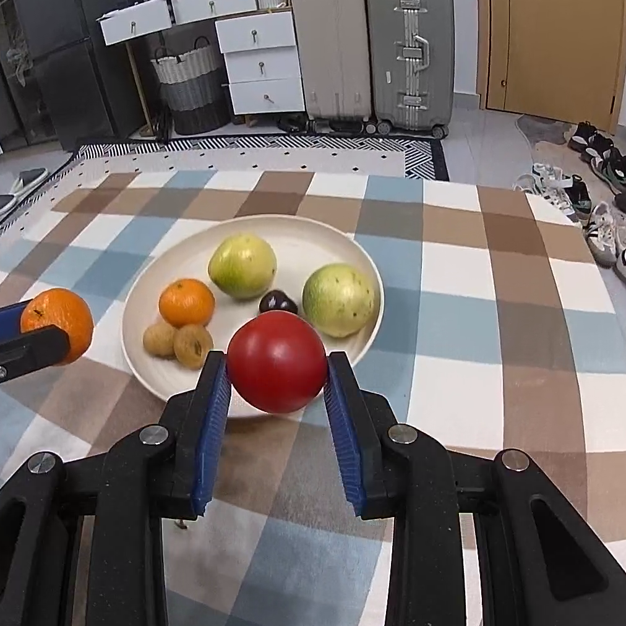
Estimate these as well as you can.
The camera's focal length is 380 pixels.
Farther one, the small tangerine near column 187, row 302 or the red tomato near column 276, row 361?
the small tangerine
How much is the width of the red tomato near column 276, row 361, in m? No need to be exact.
about 0.03 m
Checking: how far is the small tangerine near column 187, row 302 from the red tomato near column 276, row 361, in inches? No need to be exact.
about 8 in
